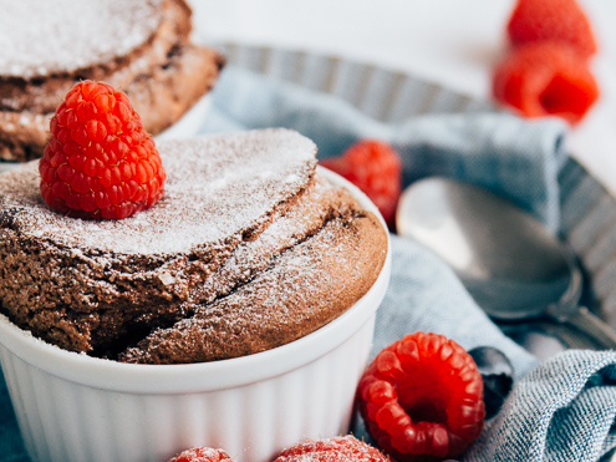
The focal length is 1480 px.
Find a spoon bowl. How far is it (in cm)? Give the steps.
Location: (490, 247)
Edge pixels: (406, 189), (574, 303)
Apparent span = √((574 - 406)² + (303 - 189)²) = 203 px
Actual span ≈ 4.8 cm
Depth = focal length × actual span / apparent span = 1480 × 4.8 / 203 = 35.0 cm
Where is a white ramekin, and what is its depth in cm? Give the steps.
Location: (174, 405)
Edge pixels: (21, 427), (361, 371)
Apparent span = √((361 - 21)² + (427 - 371)²) = 345 px
Actual span ≈ 6.2 cm
Depth = focal length × actual span / apparent span = 1480 × 6.2 / 345 = 26.6 cm
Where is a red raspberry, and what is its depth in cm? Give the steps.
Location: (100, 156)
Edge pixels: (84, 80), (112, 217)
Apparent span = √((112 - 84)² + (217 - 80)²) = 140 px
Actual span ≈ 2.5 cm
Depth = focal length × actual span / apparent span = 1480 × 2.5 / 140 = 26.4 cm
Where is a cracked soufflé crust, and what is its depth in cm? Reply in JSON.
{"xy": [186, 255], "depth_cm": 25.8}
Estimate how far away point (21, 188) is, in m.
0.276
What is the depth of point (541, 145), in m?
0.358
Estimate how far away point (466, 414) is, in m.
0.279
